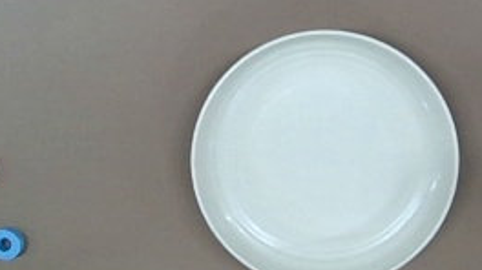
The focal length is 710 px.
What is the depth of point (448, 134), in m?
0.52
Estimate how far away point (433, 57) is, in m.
0.54
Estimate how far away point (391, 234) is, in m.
0.55
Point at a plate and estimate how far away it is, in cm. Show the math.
Location: (324, 139)
Opposite edges: (192, 160), (457, 160)
Apparent span = 457 - 192 = 265 px
Physical span ≈ 19.7 cm
Depth = focal length · physical span / apparent span = 710 · 19.7 / 265 = 52.8 cm
